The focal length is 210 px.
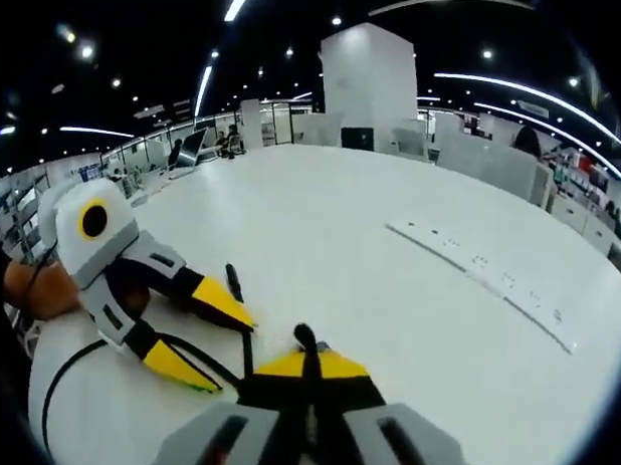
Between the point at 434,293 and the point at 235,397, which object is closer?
the point at 235,397

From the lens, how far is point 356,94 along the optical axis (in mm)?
2365

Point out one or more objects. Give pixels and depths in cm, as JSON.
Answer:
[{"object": "broad white matte desk", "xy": [388, 256], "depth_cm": 21.0}]

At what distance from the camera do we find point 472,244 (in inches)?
8.52

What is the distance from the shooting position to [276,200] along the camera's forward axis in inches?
15.28

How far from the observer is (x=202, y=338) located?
13.1cm

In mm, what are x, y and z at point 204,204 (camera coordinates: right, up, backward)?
(-231, 65, -419)

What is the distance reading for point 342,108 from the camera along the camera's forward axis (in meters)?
2.679

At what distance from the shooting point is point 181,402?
0.082 metres

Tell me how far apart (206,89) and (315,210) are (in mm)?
5905

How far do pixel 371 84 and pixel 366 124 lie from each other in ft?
1.830

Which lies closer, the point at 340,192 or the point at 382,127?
the point at 340,192

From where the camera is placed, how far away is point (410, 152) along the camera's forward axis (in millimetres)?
2138

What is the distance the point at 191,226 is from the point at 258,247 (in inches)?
6.44

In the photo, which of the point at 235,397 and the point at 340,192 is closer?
the point at 235,397

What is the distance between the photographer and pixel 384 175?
527 mm

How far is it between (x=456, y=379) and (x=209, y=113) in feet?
23.231

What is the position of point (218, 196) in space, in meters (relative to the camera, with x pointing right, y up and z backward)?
(-0.215, 0.088, -0.460)
